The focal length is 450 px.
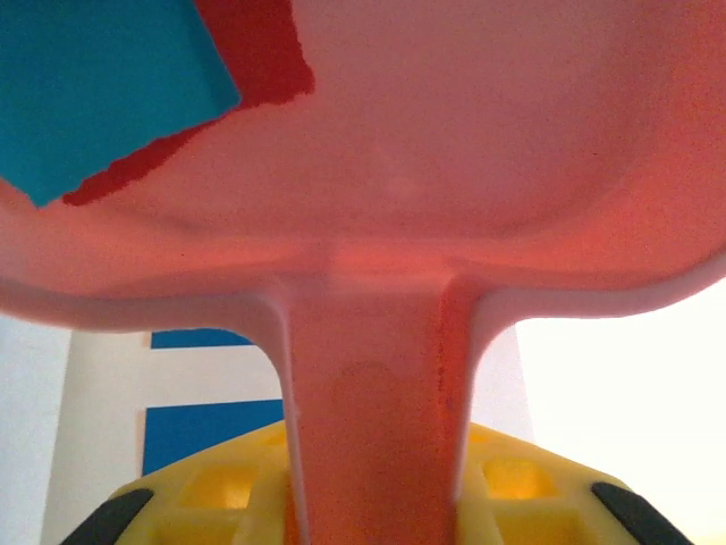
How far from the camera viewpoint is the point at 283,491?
64 millimetres

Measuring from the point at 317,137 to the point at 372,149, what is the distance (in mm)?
10

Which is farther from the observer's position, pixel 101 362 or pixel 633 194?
pixel 101 362

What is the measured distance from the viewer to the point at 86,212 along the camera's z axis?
0.077m

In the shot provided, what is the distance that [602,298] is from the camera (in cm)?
6.3

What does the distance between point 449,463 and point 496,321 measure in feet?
0.071

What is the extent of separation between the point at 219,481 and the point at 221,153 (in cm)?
5.5

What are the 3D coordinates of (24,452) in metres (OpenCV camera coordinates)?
(-0.490, 0.261, 0.638)

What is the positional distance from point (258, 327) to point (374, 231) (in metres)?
0.032

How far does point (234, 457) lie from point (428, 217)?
53 millimetres

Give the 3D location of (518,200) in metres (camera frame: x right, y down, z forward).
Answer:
(0.029, -0.013, 0.084)

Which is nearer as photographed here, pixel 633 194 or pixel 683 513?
pixel 633 194

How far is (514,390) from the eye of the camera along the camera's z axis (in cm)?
83.4

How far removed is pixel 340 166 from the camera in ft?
0.270

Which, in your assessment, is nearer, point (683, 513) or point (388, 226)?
point (388, 226)

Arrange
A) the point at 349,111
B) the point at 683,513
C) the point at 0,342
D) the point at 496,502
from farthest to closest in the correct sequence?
the point at 683,513 → the point at 0,342 → the point at 349,111 → the point at 496,502

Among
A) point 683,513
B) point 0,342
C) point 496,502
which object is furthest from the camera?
point 683,513

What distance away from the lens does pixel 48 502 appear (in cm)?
73.6

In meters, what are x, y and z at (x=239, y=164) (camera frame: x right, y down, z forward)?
(-0.022, -0.019, 0.080)

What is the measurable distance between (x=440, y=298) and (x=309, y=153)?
38 millimetres

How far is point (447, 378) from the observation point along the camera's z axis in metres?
0.062

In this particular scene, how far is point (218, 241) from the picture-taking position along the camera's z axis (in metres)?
0.079

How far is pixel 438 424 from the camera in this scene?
0.208 ft
